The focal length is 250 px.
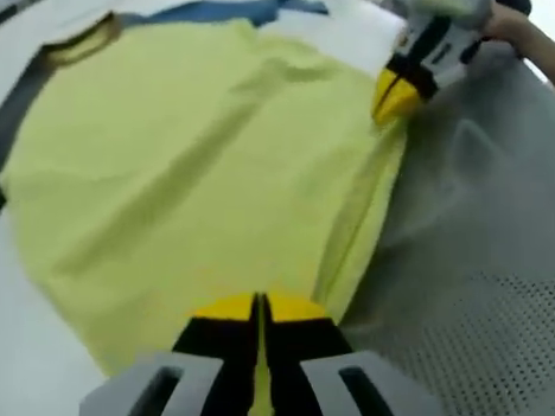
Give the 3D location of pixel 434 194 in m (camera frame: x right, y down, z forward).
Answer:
(0.145, -0.009, 0.200)

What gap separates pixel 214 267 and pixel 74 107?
0.194 m

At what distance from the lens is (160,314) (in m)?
0.112

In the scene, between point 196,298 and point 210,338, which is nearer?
point 210,338

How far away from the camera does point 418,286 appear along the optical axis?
154 millimetres

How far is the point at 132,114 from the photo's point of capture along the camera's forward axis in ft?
0.549

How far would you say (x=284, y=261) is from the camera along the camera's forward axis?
0.143 metres

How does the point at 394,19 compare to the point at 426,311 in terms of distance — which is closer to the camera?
the point at 426,311

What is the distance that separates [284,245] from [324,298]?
0.129 feet

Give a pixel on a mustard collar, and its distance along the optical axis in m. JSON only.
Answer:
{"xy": [77, 37], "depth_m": 0.199}

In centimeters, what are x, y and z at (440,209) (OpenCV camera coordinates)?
(14.6, 0.4, 19.2)

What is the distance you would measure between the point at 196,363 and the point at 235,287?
73 millimetres

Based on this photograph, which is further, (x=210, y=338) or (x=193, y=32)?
(x=193, y=32)

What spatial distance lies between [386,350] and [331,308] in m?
0.047

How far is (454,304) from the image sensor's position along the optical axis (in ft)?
0.492

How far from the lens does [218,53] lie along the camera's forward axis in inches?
8.92

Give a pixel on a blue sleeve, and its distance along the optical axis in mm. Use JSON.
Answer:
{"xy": [214, 10], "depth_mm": 291}

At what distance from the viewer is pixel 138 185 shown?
0.454 feet

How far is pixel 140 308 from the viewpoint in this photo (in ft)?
0.360
